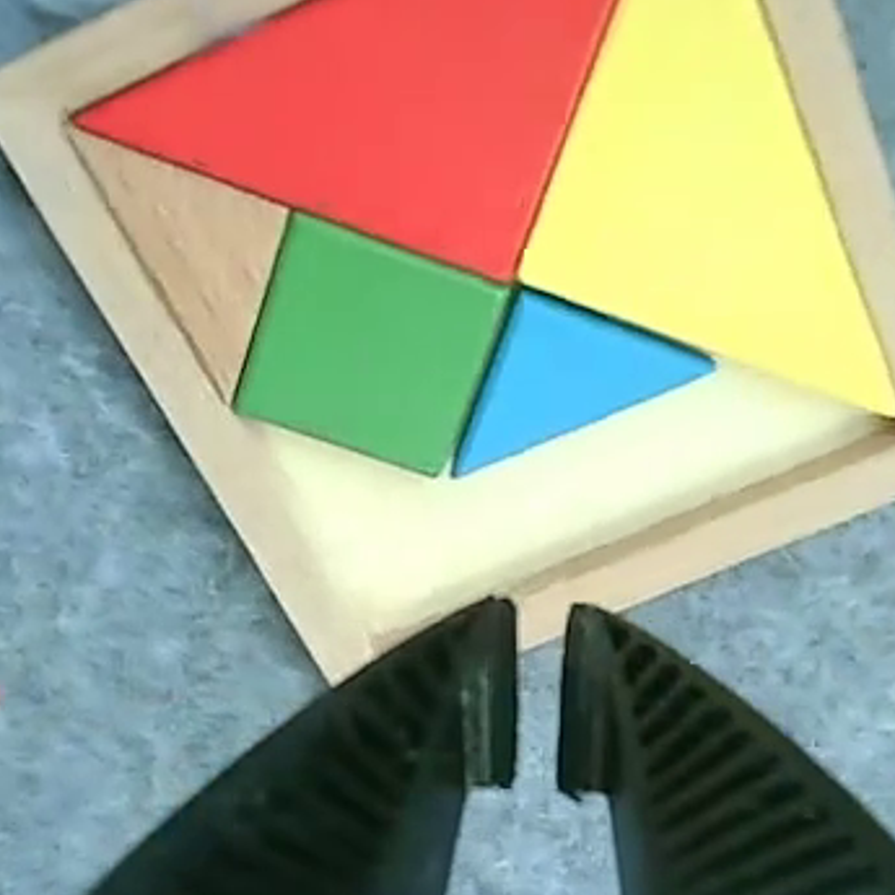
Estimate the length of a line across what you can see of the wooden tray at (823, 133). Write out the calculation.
Real span ≈ 11.5 cm
Opposite edges: (144, 382), (861, 93)
Span in the image = √((861 - 144)² + (382 - 93)²) = 773 px
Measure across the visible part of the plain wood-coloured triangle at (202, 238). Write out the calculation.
Real span ≈ 2.1 cm
Opposite edges: (147, 271), (265, 201)
Span in the image = √((265 - 147)² + (271 - 201)²) = 137 px
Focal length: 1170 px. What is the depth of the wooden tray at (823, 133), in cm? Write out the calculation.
Distance = focal length × real span / span in the image = 1170 × 11.5 / 773 = 17.4 cm
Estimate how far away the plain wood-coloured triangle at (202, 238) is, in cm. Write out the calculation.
Distance = focal length × real span / span in the image = 1170 × 2.1 / 137 = 17.9 cm
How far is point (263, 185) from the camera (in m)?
0.167
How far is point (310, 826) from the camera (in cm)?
9.1
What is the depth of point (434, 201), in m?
0.168
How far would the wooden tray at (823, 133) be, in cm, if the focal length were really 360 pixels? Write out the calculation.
Distance = focal length × real span / span in the image = 360 × 11.5 / 773 = 5.4 cm
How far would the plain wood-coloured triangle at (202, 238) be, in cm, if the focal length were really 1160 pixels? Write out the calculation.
Distance = focal length × real span / span in the image = 1160 × 2.1 / 137 = 17.8 cm
